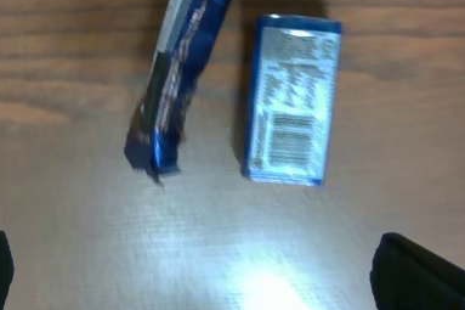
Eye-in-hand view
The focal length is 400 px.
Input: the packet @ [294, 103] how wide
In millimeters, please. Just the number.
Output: 38
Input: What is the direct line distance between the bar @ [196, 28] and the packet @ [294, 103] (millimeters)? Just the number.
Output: 57
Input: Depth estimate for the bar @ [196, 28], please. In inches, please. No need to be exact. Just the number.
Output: 7
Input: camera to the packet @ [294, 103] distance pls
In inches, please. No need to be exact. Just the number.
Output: 7
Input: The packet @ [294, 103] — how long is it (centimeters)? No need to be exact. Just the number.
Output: 8
